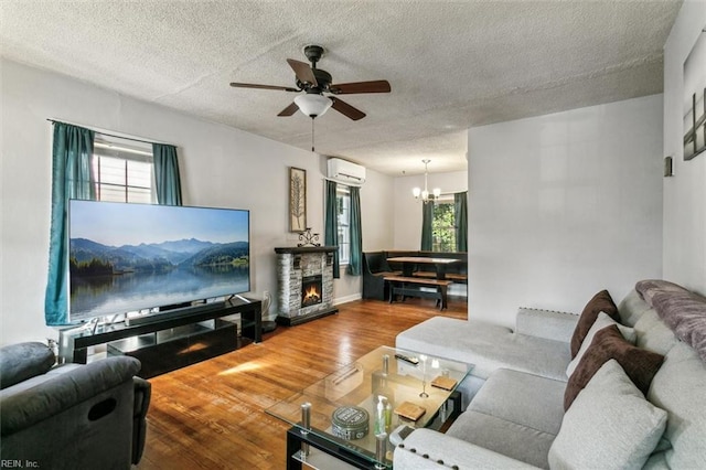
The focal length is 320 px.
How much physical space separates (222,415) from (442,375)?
1.61m

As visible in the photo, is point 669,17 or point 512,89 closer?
point 669,17

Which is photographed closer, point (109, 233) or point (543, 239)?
point (109, 233)

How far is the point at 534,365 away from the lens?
2158mm

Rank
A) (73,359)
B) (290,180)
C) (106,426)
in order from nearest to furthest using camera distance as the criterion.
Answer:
(106,426) → (73,359) → (290,180)

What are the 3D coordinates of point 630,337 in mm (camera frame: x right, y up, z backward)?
(1369, -503, -1599)

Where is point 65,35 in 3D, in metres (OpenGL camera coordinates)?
(-2.04, 1.41, -2.30)

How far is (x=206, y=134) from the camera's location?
4043mm

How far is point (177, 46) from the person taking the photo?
2436 mm

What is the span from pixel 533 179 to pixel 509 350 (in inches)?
93.3

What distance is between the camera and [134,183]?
3.45 metres

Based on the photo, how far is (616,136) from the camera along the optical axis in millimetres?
3469

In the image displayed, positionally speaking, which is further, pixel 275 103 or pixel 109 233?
pixel 275 103

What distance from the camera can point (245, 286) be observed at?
3982 millimetres

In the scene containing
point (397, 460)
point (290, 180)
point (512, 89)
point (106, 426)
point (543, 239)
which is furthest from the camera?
point (290, 180)

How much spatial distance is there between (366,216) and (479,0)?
17.4 feet

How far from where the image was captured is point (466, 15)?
6.83 ft

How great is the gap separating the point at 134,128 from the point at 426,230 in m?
5.84

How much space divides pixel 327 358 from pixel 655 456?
2.86m

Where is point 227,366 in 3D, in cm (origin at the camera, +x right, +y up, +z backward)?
(-126, -132, -325)

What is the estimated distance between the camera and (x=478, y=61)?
8.66ft

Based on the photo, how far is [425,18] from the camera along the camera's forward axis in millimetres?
2100

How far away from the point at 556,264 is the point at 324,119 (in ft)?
10.7
